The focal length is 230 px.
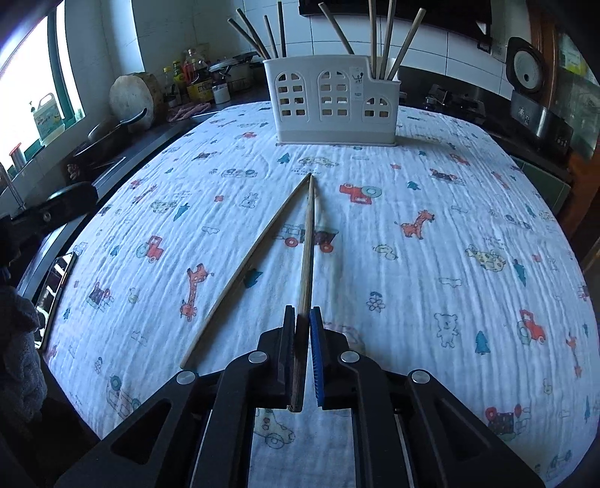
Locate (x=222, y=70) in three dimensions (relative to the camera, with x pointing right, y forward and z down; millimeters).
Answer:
(-347, 760, -844)

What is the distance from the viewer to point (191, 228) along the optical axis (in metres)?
0.23

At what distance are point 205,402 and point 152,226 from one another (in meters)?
0.25

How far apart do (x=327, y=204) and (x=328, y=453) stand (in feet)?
0.69

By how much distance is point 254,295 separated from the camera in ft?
0.55

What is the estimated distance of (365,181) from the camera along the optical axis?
0.817 feet

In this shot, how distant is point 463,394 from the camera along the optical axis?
10.0 centimetres

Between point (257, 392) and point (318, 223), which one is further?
point (318, 223)

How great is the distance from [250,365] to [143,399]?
4.93 inches

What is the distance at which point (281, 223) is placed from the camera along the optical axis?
0.21m

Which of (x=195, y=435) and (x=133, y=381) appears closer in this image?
(x=195, y=435)

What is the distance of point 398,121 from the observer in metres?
0.39

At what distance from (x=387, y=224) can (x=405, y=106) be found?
2.015 ft

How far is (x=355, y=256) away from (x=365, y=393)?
0.430 feet

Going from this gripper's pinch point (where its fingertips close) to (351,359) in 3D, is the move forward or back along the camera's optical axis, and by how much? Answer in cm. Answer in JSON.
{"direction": "back", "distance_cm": 5.4}

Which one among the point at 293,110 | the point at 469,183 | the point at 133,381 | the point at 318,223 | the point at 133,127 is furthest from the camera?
the point at 133,127

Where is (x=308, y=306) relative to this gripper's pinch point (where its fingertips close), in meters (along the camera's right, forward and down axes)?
(0.005, 0.005, -0.006)

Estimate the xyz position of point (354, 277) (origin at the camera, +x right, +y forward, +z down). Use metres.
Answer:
(0.041, 0.169, 0.016)

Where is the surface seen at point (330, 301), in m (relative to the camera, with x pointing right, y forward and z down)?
(0.022, 0.159, 0.032)

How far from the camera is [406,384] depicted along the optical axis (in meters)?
0.06

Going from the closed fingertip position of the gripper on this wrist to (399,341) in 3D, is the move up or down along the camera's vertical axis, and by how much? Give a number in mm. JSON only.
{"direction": "down", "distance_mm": 19}

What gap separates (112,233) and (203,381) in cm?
30.3

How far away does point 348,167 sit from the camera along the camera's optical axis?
10.69 inches

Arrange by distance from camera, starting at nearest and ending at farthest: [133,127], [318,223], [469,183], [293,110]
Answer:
1. [318,223]
2. [469,183]
3. [293,110]
4. [133,127]

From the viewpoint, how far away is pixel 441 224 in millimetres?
196

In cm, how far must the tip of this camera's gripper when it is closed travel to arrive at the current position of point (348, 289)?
5.0

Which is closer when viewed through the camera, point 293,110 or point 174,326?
point 174,326
